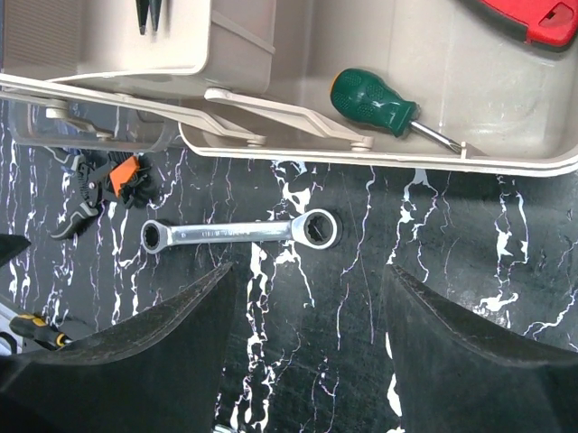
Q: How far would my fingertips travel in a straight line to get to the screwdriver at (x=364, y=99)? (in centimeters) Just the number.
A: 14.9
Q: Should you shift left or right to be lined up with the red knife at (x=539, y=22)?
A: right
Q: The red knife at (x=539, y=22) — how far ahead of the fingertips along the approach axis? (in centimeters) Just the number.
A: 13.6
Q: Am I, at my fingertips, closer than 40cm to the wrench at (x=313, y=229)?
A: yes
